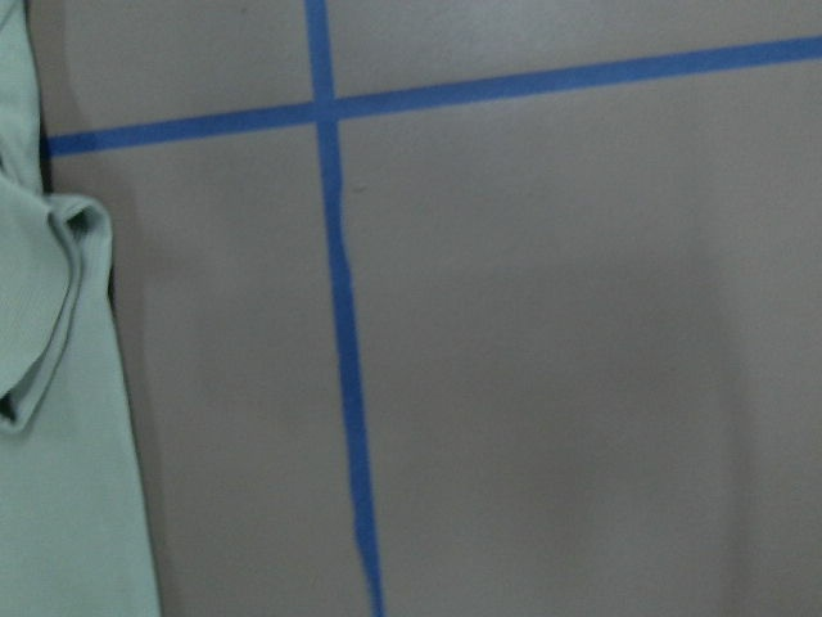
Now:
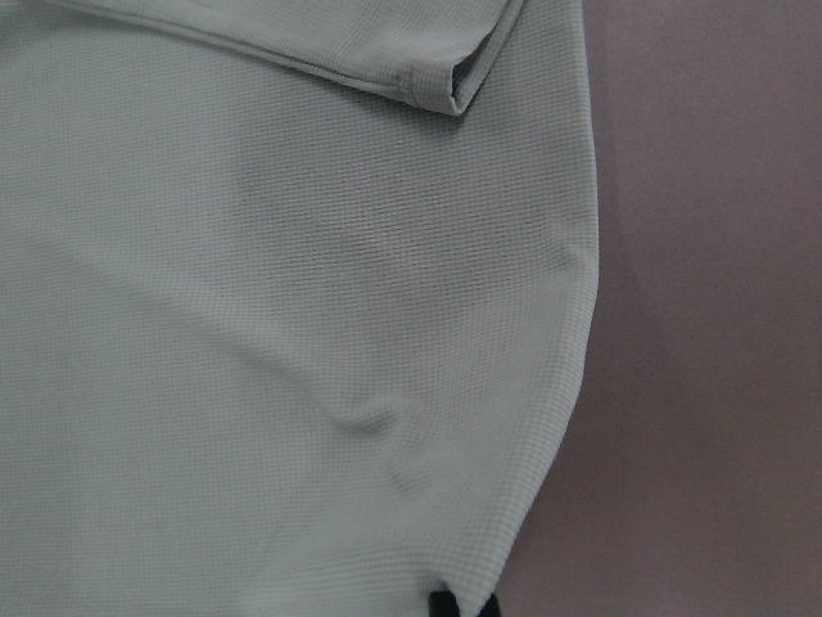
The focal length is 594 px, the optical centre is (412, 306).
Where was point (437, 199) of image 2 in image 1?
[12, 504]
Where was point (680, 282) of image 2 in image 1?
[215, 566]
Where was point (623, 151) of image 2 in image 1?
[162, 453]
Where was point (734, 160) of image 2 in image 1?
[249, 457]
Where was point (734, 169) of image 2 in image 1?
[250, 465]
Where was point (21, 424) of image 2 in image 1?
out of view
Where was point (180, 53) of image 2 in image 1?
out of view
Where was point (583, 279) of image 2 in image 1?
[132, 573]
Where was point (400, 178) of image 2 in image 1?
out of view
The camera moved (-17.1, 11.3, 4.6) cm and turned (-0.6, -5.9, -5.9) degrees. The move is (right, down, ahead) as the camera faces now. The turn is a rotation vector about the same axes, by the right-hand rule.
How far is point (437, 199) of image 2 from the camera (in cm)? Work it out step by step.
Same point in image 1: (12, 504)
Lens distortion: small
Without the rotation = (12, 504) rotated by (0.6, 5.9, 5.9) degrees = (80, 449)
Parallax in x = 80 − 437 = -357 px
Pixels from centre = 80 − 412 = -332 px
Depth = (focal length × move right − pixels from centre × move ahead) / parallax = (594 × (-17.1) − (-332) × 4.6) / (-357) = (-10157.4 − (-1527.2)) / (-357) = -8630.2 / (-357) = 24.2 cm
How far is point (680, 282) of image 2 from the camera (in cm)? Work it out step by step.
Same point in image 1: (215, 566)
Lens distortion: small
Without the rotation = (215, 566) rotated by (0.6, 5.9, 5.9) degrees = (257, 533)
Parallax in x = 257 − 680 = -423 px
Pixels from centre = 257 − 412 = -155 px
Depth = (focal length × move right − pixels from centre × move ahead) / parallax = (594 × (-17.1) − (-155) × 4.6) / (-423) = (-10157.4 − (-713)) / (-423) = -9444.4 / (-423) = 22.3 cm
